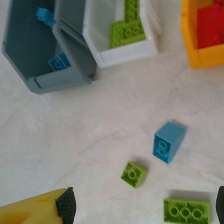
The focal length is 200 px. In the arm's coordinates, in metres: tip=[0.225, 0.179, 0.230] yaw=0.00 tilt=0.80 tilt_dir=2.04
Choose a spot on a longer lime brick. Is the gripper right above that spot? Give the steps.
Longer lime brick: at (186, 212)
Going straight down, the gripper lands at: (209, 178)
Error right in the image ≈ -0.032 m
Error up in the image ≈ -0.045 m
Image right, in the arm's axes = (cos(yaw), sin(yaw)) = (cos(0.00), sin(0.00)) = (1.000, 0.000)
Image up, in the arm's axes = (-sin(yaw), cos(yaw)) = (0.000, 1.000)
Move = error right * image right + error up * image up = -0.032 * (1.000, 0.000) + (-0.045) * (0.000, 1.000) = (-0.032, -0.045) m
Goal = tip + move = (0.225, 0.179) + (-0.032, -0.045) = (0.193, 0.134) m
Distance to move = sqrt((-0.032)^2 + (-0.045)^2) = 0.055 m
Lined up (within 0.02 m)? 0.055 >= 0.02, so no
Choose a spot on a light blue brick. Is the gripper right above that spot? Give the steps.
Light blue brick: at (168, 142)
Going straight down, the gripper lands at: (209, 178)
Error right in the image ≈ -0.047 m
Error up in the image ≈ 0.051 m
Image right, in the arm's axes = (cos(yaw), sin(yaw)) = (cos(0.00), sin(0.00)) = (1.000, 0.000)
Image up, in the arm's axes = (-sin(yaw), cos(yaw)) = (0.000, 1.000)
Move = error right * image right + error up * image up = -0.047 * (1.000, 0.000) + 0.051 * (0.000, 1.000) = (-0.047, 0.051) m
Goal = tip + move = (0.225, 0.179) + (-0.047, 0.051) = (0.178, 0.230) m
Distance to move = sqrt((-0.047)^2 + 0.051^2) = 0.069 m
Lined up (within 0.02 m)? 0.069 >= 0.02, so no
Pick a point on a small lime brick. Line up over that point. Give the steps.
Small lime brick: at (133, 174)
Going straight down, the gripper lands at: (209, 178)
Error right in the image ≈ -0.116 m
Error up in the image ≈ 0.006 m
Image right, in the arm's axes = (cos(yaw), sin(yaw)) = (cos(0.00), sin(0.00)) = (1.000, 0.000)
Image up, in the arm's axes = (-sin(yaw), cos(yaw)) = (0.000, 1.000)
Move = error right * image right + error up * image up = -0.116 * (1.000, 0.000) + 0.006 * (0.000, 1.000) = (-0.116, 0.006) m
Goal = tip + move = (0.225, 0.179) + (-0.116, 0.006) = (0.109, 0.185) m
Distance to move = sqrt((-0.116)^2 + 0.006^2) = 0.116 m
Lined up before the move (within 0.02 m)? 0.116 >= 0.02, so no
